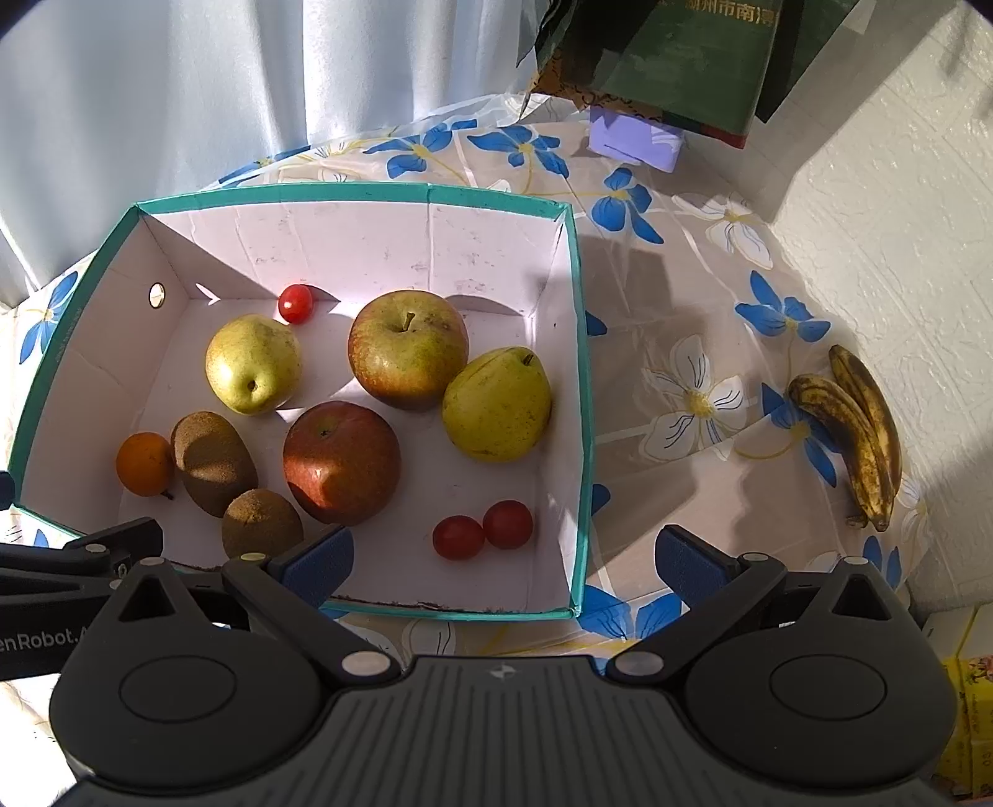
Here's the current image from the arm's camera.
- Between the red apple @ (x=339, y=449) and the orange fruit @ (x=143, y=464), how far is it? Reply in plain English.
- As the crow flies, the orange fruit @ (x=143, y=464) to the red apple @ (x=339, y=449) is 5.5 inches.
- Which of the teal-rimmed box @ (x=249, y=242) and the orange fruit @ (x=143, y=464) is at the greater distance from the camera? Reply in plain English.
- Of the teal-rimmed box @ (x=249, y=242) and the orange fruit @ (x=143, y=464), the one sitting further away is the teal-rimmed box.
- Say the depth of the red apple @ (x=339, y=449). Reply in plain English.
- From the lens, the red apple @ (x=339, y=449) is about 8.7 inches away.
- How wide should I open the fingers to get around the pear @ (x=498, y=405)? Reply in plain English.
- Measured across, the pear @ (x=498, y=405) comes to 2.3 inches.
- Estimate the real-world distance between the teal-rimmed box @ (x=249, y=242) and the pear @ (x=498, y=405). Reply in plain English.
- distance from the teal-rimmed box @ (x=249, y=242) to the pear @ (x=498, y=405) is roughly 7.9 inches
